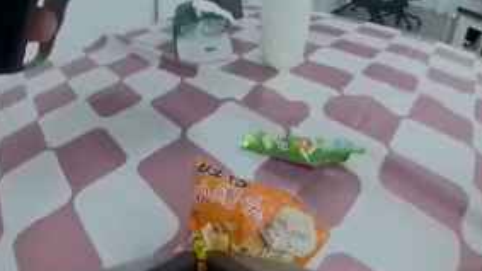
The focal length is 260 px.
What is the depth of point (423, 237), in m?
0.148
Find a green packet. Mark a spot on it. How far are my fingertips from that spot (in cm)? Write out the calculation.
Where the fingertips would meet: pixel (191, 237), depth ≈ 10.7 cm
Green packet: pixel (304, 149), depth ≈ 20.7 cm
Ahead = object depth - fingertip depth = 20.7 - 10.7 = 10.0 cm
Right of the fingertips ≈ 8.8 cm
Down from the fingertips ≈ -2.6 cm
Distance = √(ahead² + right² + down²) = √(10.0² + 8.8² + (-2.6)²) = 13.6 cm
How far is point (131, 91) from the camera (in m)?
0.357
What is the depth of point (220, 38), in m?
0.389
